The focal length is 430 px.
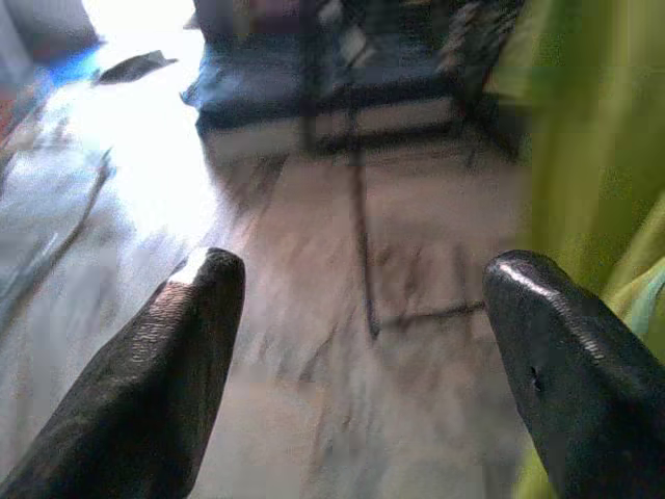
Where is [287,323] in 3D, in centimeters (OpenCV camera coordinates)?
(-10.9, 16.6, 92.0)

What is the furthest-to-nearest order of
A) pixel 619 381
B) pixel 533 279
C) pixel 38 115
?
pixel 38 115, pixel 533 279, pixel 619 381

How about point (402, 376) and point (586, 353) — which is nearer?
point (586, 353)

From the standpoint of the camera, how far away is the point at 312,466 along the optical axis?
0.725 m

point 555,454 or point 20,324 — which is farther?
point 20,324

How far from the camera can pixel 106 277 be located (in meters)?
1.023

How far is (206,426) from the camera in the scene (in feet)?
0.245

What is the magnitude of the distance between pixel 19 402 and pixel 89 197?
25.07 inches

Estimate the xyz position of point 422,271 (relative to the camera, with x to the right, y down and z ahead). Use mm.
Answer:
(205, 57, 1010)

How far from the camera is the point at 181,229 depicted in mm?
1140

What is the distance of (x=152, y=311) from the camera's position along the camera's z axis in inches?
2.71

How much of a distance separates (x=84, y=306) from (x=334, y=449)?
659 mm

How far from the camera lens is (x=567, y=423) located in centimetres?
6.6

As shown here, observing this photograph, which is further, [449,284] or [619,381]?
[449,284]

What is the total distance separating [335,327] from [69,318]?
602 mm

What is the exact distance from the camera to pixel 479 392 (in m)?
0.803

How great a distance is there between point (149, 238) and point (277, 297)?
420 millimetres

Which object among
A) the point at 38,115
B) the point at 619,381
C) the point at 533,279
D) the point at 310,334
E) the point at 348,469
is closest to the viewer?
the point at 619,381

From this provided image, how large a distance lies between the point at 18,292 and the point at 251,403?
66.2cm

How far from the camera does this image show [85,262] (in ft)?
3.489

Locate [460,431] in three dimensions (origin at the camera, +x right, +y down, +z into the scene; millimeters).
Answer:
(225, 335, 760)

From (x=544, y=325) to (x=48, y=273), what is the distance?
4.033ft

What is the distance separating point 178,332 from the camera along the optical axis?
0.065 m
